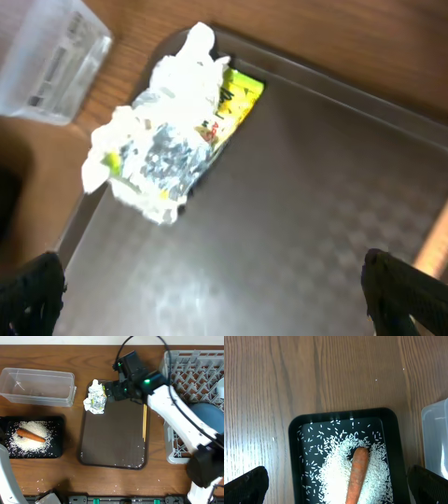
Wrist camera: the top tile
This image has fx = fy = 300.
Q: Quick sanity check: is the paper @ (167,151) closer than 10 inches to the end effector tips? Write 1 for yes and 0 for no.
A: 1
